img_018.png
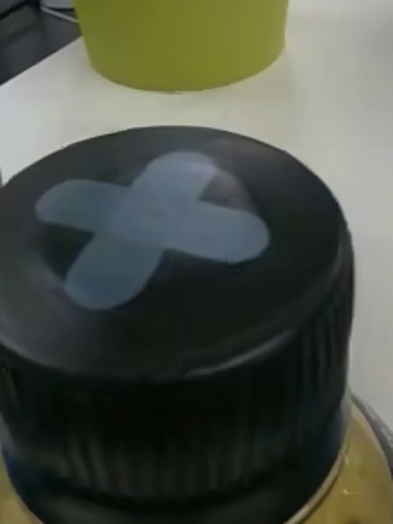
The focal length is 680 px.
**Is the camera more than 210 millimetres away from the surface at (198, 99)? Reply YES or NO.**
YES.

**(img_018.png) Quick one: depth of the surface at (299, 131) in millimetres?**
Approx. 440 millimetres.

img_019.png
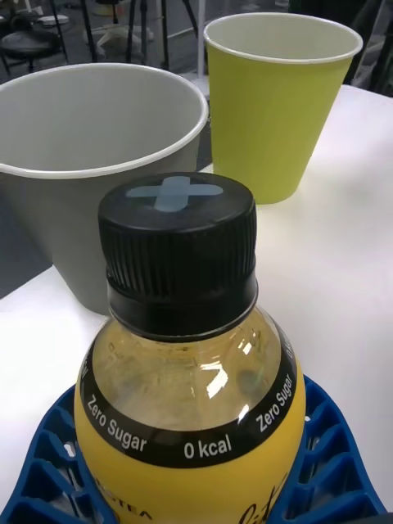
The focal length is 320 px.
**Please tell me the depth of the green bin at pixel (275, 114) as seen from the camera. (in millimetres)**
Approx. 418 millimetres.

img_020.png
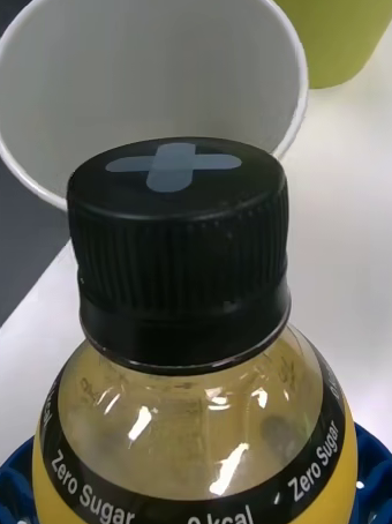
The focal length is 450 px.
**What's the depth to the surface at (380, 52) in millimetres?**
Approx. 574 millimetres.

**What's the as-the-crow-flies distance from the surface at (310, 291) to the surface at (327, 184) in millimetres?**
Approx. 130 millimetres.

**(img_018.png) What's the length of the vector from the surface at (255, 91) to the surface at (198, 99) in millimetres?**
Approx. 41 millimetres.

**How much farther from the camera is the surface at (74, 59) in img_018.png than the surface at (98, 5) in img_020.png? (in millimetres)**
197 millimetres.

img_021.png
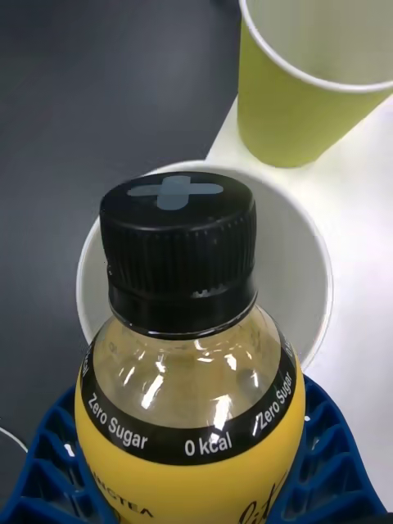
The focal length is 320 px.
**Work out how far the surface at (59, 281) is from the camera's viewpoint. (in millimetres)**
Approx. 501 millimetres.

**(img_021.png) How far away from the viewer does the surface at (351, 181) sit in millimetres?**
Approx. 508 millimetres.

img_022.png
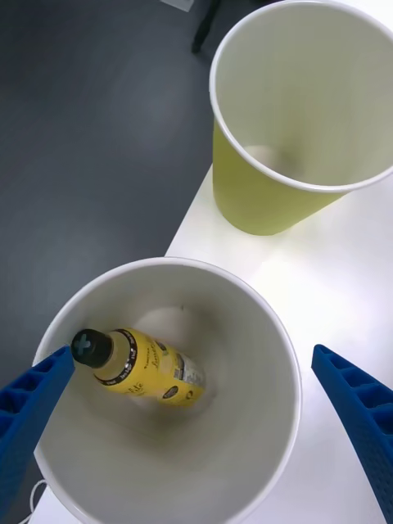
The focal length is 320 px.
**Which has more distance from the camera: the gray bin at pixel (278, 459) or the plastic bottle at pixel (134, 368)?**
The plastic bottle.

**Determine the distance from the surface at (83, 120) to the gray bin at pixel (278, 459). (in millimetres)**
Approx. 1516 millimetres.

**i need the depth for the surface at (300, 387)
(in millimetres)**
Approx. 250 millimetres.

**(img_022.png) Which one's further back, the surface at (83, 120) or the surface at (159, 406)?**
The surface at (83, 120).

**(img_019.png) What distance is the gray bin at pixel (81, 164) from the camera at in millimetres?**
Approx. 400 millimetres.

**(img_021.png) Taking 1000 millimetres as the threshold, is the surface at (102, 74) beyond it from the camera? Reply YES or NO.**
NO.

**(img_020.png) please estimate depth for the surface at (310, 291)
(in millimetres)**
Approx. 476 millimetres.

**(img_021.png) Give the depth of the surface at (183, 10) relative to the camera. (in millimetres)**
Approx. 566 millimetres.

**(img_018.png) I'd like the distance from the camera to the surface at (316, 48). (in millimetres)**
Approx. 525 millimetres.

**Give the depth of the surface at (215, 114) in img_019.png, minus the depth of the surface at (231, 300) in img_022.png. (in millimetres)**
175 millimetres.

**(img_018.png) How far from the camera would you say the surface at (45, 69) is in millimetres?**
Approx. 530 millimetres.

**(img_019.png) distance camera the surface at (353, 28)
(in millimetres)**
Approx. 1247 millimetres.

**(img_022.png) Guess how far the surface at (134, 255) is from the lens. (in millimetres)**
Approx. 1306 millimetres.

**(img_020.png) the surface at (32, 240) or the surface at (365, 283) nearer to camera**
The surface at (365, 283).

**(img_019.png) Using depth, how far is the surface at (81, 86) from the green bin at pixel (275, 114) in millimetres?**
Approx. 240 millimetres.

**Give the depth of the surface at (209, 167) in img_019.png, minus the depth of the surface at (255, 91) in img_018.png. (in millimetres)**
141 millimetres.

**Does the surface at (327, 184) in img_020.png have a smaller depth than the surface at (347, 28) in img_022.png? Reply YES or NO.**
NO.

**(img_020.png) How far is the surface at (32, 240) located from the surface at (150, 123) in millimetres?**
Approx. 1032 millimetres.

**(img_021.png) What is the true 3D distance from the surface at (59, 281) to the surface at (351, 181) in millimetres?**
Approx. 486 millimetres.

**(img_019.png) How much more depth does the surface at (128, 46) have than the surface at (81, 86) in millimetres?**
Approx. 2288 millimetres.

